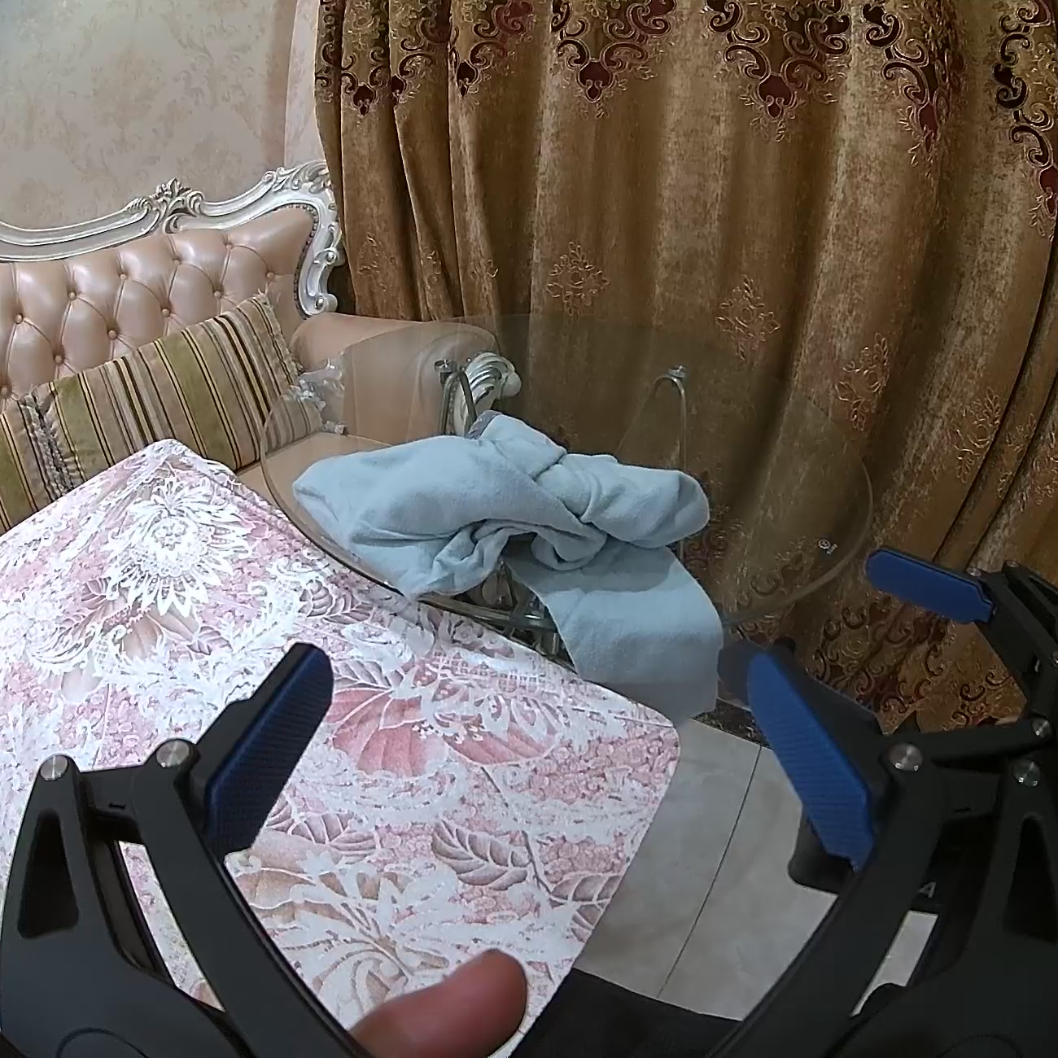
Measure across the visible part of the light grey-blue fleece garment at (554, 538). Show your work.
True span ~ 28.0 cm
Opposite edges: (366, 451), (717, 614)
Apparent span = sqrt((717 - 366)**2 + (614 - 451)**2) = 387 px
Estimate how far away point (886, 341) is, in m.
0.571
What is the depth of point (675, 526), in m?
0.350
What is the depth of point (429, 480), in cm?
31.7
